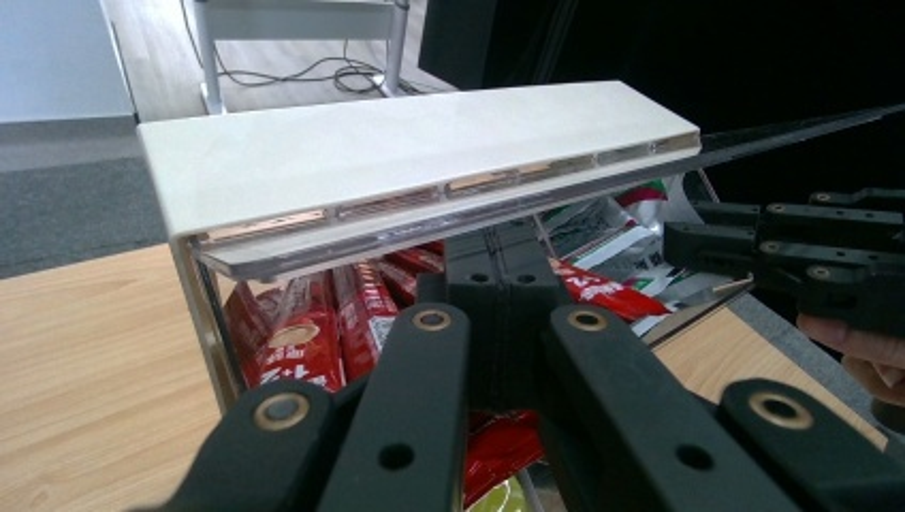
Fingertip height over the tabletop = 26.7 cm
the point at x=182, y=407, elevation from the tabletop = 0.0 cm
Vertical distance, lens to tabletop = 34.5 cm
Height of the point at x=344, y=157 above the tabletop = 25.0 cm
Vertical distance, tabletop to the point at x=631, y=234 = 21.6 cm
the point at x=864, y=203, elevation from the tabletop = 25.8 cm
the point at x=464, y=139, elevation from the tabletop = 25.0 cm
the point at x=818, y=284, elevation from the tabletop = 24.6 cm
